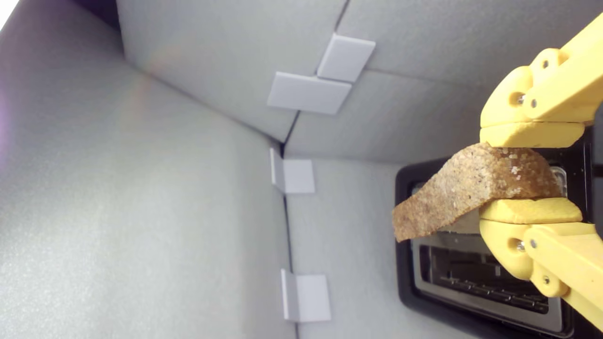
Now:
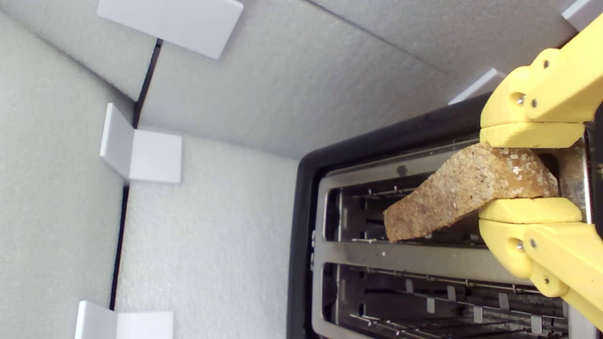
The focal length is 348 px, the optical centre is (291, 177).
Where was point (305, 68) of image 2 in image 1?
[394, 109]
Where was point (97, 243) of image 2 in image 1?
[277, 234]
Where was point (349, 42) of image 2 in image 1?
[425, 89]
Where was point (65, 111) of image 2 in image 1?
[249, 158]
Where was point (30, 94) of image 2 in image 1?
[235, 155]
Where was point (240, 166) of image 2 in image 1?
[352, 176]
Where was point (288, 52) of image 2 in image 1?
[381, 102]
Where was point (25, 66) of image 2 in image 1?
[231, 139]
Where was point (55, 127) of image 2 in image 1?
[247, 169]
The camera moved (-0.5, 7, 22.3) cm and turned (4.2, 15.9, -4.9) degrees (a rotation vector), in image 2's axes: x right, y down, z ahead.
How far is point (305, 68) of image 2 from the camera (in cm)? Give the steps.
In image 1: (394, 109)
Lens distortion: small
With the camera's turn undone = (394, 109) rotated by (-4.2, -15.9, 4.9) degrees = (298, 142)
Parallax in y = 142 - 68 = 74 px
Pixels from centre = 142 - 177 = -35 px
Depth = (focal length * move down - pixels from centre * move ahead) / parallax = (348 * 7 - (-35) * 22.3) / 74 = (2436 - (-780.5)) / 74 = 3216.5 / 74 = 43.5 cm
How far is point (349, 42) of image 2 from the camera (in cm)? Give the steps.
In image 1: (425, 89)
Lens distortion: small
With the camera's turn undone = (425, 89) rotated by (-4.2, -15.9, 4.9) degrees = (327, 127)
Parallax in y = 127 - 42 = 85 px
Pixels from centre = 127 - 177 = -50 px
Depth = (focal length * move down - pixels from centre * move ahead) / parallax = (348 * 7 - (-50) * 22.3) / 85 = (2436 - (-1115)) / 85 = 3551 / 85 = 41.8 cm
